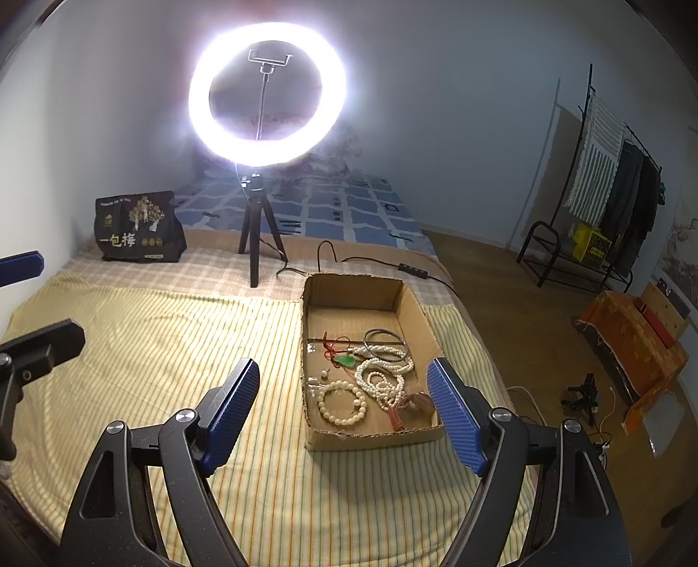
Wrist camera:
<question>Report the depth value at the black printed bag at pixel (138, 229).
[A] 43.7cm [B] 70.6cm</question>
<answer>A</answer>
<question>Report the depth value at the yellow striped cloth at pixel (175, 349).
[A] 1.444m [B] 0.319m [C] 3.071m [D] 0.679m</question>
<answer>B</answer>
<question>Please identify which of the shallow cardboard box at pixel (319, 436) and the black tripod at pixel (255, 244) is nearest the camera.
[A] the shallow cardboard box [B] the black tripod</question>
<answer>A</answer>
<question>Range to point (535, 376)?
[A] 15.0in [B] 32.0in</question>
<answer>B</answer>
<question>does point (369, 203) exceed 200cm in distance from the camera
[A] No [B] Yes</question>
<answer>A</answer>
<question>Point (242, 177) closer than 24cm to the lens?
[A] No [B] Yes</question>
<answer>A</answer>
